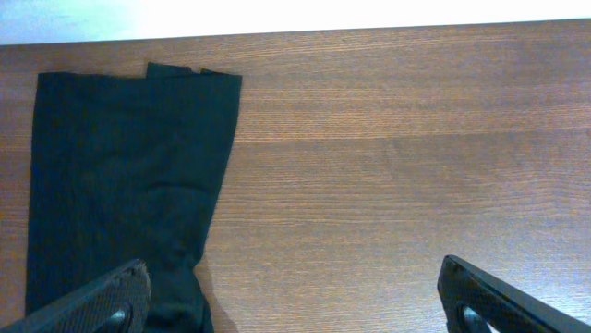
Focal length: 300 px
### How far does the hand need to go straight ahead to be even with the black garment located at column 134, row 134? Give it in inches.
11.2 in

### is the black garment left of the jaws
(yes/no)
Yes

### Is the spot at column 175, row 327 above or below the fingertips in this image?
Below

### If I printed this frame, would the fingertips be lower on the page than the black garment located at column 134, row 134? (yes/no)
Yes

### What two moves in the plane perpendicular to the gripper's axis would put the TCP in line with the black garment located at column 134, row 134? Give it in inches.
Left 8.1 in, then down 2.3 in

